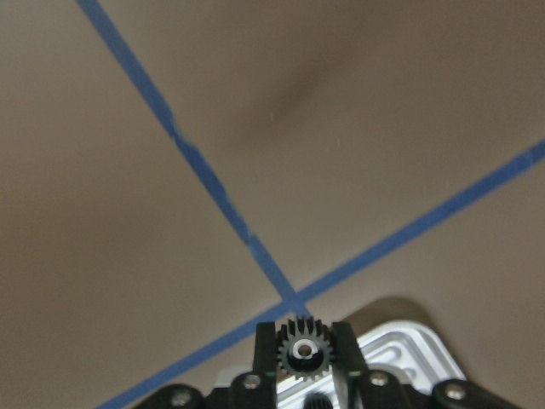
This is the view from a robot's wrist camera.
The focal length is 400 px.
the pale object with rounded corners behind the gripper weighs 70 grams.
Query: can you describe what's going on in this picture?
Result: a black gripper at the bottom of the picture has a small toothed gear between its jaws. below it is a plain brownish surface marked with blue lines that meet near the gripper. a pale, rounded-corner object sits partly hidden behind the gripper.
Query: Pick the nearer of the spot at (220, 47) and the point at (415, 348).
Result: the spot at (220, 47)
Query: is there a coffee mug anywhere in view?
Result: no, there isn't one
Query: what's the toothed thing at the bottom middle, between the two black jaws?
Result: a small gear
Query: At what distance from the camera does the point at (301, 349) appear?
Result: around 14.0 cm
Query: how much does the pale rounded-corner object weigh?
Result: 70 grams
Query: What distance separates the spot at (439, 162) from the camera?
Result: around 22.8 cm
